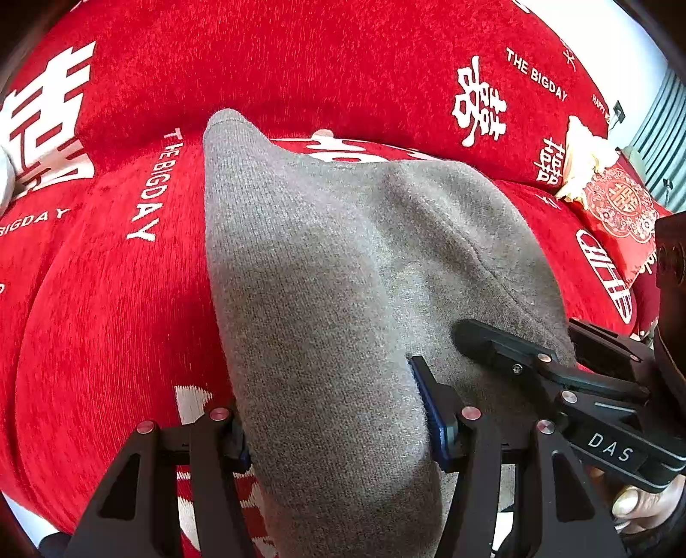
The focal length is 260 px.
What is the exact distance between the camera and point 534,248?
4.81 inches

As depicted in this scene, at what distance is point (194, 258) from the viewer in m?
0.176

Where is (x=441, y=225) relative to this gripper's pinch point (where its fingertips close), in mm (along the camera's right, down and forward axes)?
(56, -73, 11)

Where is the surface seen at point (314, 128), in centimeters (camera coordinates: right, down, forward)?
(-5.2, -27.0, 37.4)

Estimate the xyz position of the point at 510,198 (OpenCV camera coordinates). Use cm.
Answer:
(37.5, -21.3, 49.0)

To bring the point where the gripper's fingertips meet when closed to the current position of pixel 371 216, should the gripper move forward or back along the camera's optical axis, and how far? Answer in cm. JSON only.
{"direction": "forward", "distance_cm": 2.7}

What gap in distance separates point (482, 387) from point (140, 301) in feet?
0.707

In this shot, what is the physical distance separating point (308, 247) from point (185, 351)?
0.342 feet

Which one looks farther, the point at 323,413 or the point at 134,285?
the point at 134,285

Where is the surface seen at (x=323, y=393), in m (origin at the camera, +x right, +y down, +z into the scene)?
(-0.007, 0.029, 0.073)

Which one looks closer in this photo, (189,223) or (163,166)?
(189,223)

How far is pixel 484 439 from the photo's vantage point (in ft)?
0.198

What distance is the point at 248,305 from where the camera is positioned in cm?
8.1

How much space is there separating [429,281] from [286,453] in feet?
0.351

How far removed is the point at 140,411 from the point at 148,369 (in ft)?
0.089

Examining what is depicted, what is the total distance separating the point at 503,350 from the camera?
3.91 inches

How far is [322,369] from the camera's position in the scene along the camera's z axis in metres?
0.077

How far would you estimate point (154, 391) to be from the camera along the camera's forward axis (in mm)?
116

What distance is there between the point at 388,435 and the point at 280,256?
0.069 metres

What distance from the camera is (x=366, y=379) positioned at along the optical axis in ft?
0.261

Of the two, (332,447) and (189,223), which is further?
(189,223)

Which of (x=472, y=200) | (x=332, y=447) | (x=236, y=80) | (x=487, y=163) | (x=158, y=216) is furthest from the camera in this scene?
(x=487, y=163)

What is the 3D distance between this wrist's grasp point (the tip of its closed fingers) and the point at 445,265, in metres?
0.074

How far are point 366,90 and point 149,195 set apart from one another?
1.112 feet

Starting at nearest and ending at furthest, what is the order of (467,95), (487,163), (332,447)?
(332,447), (467,95), (487,163)

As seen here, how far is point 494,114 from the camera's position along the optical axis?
0.414 metres

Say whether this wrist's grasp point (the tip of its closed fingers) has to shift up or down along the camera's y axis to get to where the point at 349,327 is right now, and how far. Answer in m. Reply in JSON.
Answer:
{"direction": "up", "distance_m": 0.023}
